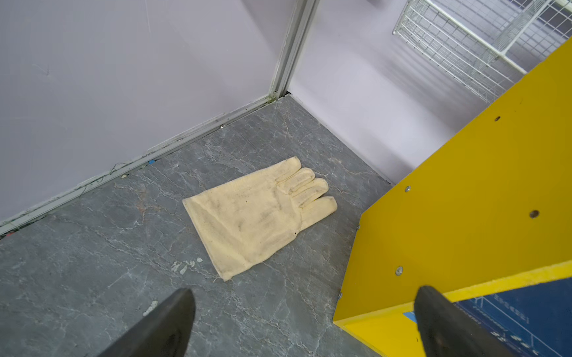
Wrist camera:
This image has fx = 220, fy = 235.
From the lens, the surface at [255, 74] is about 52.1 cm away.
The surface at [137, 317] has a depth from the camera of 26.8 cm.
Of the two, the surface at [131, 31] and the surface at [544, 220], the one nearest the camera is the surface at [544, 220].
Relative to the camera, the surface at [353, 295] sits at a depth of 30.8 cm.
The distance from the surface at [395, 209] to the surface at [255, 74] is 41.0 cm.
